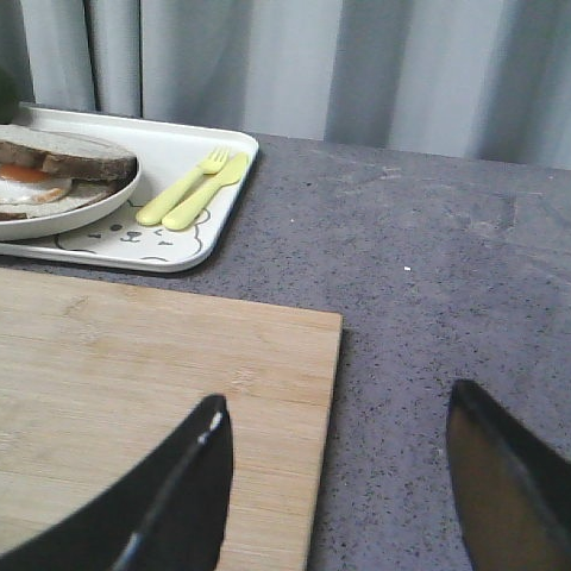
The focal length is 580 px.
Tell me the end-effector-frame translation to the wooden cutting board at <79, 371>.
Go 15.0 cm left, 10.2 cm down and 19.8 cm forward.

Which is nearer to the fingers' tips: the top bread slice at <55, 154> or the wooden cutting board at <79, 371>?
It's the wooden cutting board.

